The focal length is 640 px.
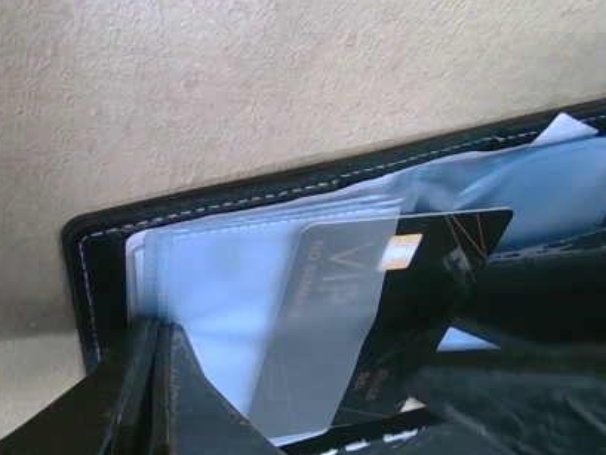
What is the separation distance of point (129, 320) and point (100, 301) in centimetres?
1.0

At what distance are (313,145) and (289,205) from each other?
1.4 centimetres

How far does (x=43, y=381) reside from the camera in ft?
0.478

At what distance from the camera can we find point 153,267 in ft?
0.431

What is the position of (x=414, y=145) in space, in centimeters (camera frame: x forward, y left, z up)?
(14.9, -2.4, 1.8)

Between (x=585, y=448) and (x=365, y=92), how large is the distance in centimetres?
9.6

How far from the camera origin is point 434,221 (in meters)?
0.162

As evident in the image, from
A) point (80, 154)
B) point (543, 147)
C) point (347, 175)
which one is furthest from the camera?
point (543, 147)

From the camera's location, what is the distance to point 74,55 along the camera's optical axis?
94mm

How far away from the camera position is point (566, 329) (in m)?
0.177

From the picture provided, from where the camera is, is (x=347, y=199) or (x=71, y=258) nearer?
(x=71, y=258)

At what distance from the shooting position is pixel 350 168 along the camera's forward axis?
0.141 meters

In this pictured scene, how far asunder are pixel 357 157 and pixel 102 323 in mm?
66

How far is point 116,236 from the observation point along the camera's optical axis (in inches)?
4.78

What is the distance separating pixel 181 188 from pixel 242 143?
15 mm

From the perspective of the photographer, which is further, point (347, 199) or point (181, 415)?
point (347, 199)

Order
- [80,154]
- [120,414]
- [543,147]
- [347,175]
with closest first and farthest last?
[120,414], [80,154], [347,175], [543,147]

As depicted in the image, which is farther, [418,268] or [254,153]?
[418,268]

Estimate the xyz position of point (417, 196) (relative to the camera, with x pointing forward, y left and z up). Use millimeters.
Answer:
(157, -26, 7)

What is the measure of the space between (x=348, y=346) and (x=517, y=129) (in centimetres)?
6.9

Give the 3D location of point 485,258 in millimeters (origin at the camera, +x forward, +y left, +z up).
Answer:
(177, -46, -8)

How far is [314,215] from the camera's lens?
0.144m

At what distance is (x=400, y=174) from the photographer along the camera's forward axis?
0.492 ft
